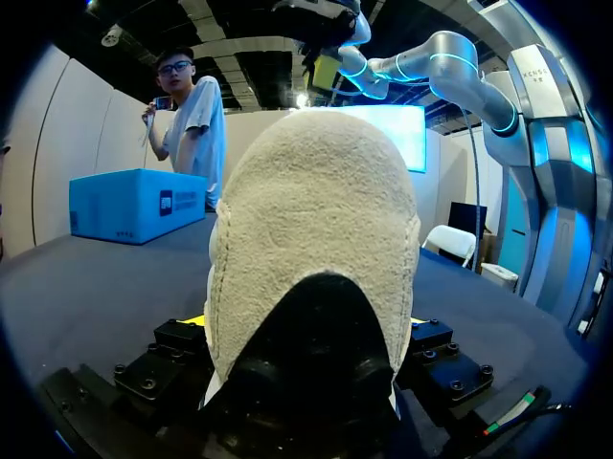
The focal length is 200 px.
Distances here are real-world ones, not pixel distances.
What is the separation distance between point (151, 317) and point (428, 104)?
4.257 meters

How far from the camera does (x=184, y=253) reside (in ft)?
0.931

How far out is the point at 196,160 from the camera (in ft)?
2.595

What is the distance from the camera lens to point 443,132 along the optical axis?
3025mm

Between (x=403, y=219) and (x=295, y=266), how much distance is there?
38 mm

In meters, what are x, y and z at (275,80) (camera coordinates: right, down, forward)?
(-0.640, -3.331, 3.443)

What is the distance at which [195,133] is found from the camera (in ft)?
2.417

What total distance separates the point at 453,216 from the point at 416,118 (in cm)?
139.9

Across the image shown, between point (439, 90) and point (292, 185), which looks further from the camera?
point (439, 90)

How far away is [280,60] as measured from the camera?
2812mm

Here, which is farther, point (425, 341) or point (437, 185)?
point (437, 185)

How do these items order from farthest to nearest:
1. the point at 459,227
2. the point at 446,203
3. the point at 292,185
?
the point at 446,203 > the point at 459,227 > the point at 292,185

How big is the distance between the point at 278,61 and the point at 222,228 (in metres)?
4.367

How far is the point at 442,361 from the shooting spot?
0.048m

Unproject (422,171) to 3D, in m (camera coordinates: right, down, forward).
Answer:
(1.016, -0.537, 1.473)

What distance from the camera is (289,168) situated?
0.060 meters

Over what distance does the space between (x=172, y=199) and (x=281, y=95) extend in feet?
15.147

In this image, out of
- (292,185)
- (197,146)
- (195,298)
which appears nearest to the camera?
(292,185)

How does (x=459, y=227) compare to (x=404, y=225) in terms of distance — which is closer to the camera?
(x=404, y=225)

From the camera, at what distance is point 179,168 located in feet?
2.535

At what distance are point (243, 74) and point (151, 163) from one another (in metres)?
2.702

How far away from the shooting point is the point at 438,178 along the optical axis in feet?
6.776

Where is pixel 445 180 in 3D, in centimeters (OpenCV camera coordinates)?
(182.7, -69.7, 209.6)
